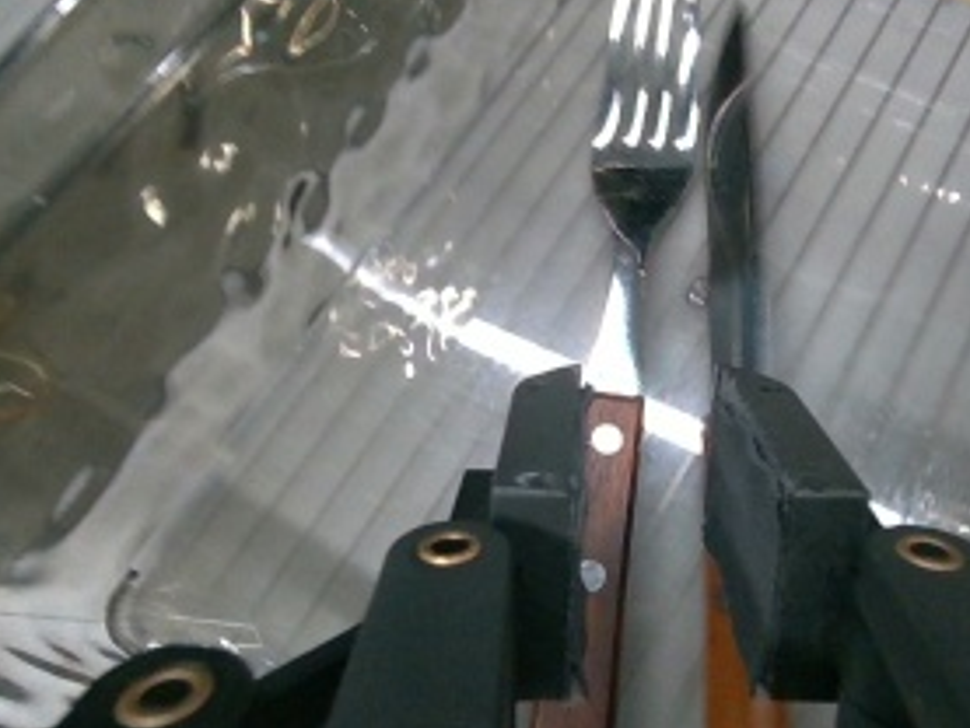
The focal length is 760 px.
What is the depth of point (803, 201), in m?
0.181
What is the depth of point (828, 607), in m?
0.073
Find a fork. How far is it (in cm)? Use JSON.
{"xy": [646, 138], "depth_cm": 18.7}
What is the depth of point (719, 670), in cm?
13.7
